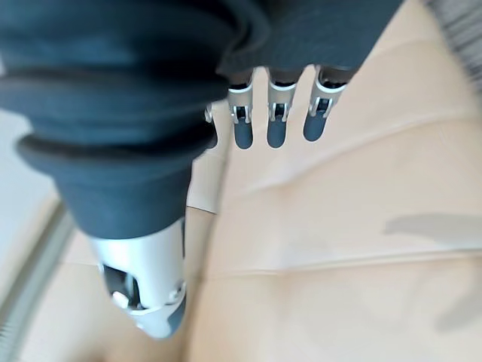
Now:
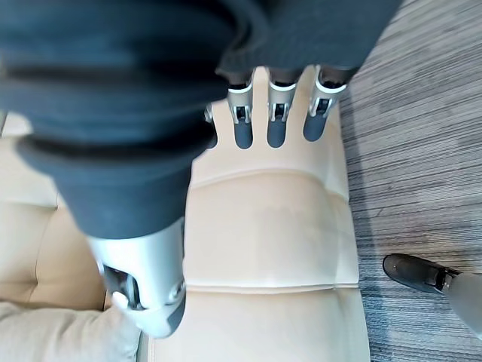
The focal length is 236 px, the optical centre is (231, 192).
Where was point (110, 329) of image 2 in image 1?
out of view
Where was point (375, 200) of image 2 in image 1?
out of view
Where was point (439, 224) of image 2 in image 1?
out of view
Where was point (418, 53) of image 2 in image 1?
out of view
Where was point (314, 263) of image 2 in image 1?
out of view
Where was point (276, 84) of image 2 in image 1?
on the gripper
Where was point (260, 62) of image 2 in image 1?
on the gripper
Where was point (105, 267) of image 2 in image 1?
on the gripper
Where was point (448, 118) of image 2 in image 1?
out of view
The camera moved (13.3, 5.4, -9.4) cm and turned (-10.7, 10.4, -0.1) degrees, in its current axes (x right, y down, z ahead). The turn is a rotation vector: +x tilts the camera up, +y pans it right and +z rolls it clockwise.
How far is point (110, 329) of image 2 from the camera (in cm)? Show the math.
Same point in image 1: out of view, so can't triangulate
Estimated depth: about 40.8 cm
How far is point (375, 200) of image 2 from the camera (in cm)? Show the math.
Same point in image 1: out of view, so can't triangulate
Estimated depth: about 61.2 cm
